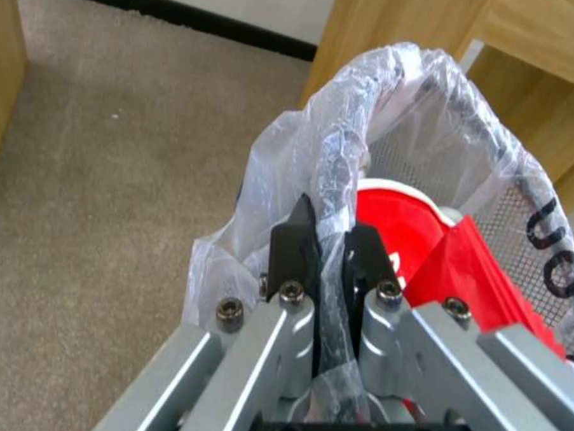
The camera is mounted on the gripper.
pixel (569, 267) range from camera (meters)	0.199
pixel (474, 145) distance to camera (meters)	0.204
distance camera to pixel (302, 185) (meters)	0.144
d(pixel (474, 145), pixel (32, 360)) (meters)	0.527
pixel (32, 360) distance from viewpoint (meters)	0.403
